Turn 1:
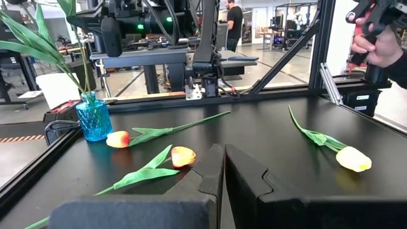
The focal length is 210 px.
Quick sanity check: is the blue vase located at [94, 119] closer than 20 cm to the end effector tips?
no
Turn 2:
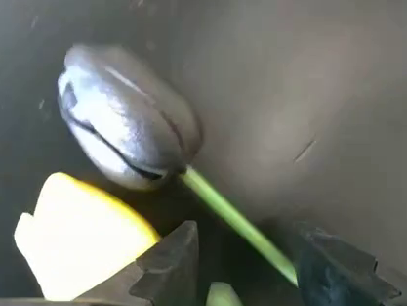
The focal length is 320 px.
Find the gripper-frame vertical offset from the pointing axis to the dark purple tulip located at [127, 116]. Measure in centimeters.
up: 4.0 cm
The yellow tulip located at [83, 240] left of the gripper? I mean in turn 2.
yes
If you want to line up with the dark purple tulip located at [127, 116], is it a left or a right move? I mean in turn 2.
left
